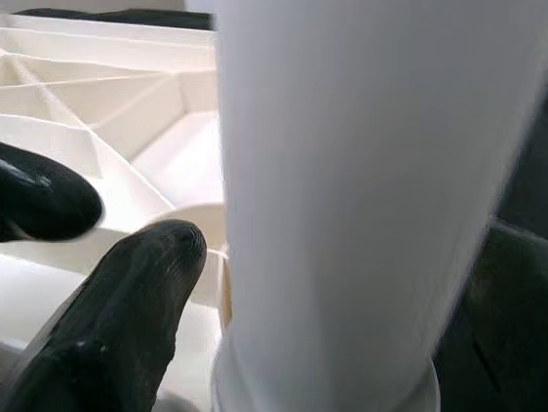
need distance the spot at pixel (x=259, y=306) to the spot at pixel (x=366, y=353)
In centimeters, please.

1.8

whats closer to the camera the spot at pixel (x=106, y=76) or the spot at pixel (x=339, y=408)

spot at pixel (x=339, y=408)

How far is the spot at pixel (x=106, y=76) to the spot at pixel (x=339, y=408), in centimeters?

33.4

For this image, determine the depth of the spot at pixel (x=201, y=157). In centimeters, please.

24.6

